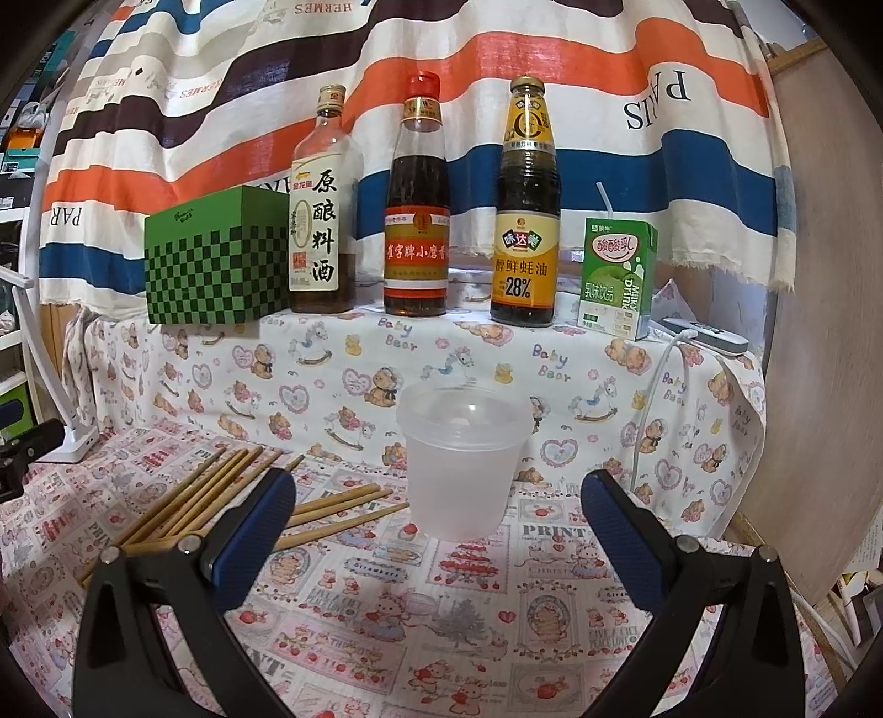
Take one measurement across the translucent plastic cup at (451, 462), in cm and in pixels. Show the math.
Real size: about 7.4 cm
Edges: (407, 460), (516, 467)
Apparent size = sqrt((516 - 407)^2 + (467 - 460)^2) = 109 px
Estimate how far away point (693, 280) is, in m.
0.314
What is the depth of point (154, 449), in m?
0.288
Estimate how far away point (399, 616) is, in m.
0.162
